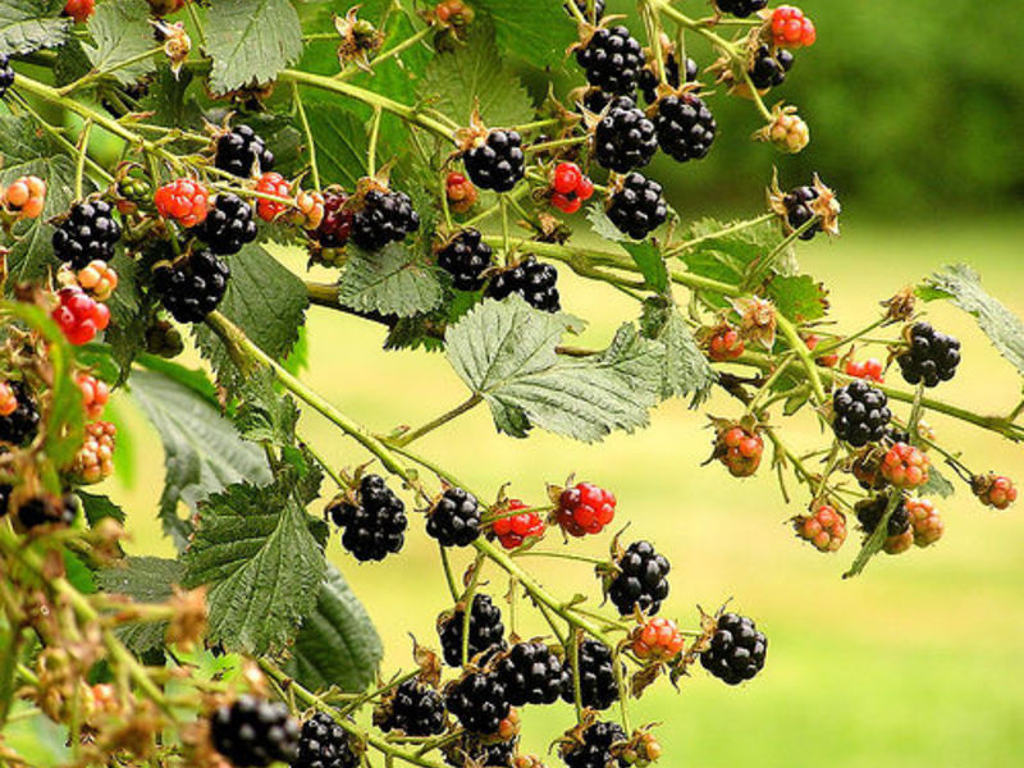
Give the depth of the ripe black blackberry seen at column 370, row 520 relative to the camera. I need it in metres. Approximately 0.628 metres.
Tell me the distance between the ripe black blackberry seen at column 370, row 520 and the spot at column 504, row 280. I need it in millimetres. Just about 89 millimetres.
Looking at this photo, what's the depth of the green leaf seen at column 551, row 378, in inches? Estimated at 25.9 inches.
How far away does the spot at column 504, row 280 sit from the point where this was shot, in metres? 0.679 metres from the camera.
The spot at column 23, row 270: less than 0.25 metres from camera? nope
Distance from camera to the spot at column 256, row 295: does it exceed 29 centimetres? yep
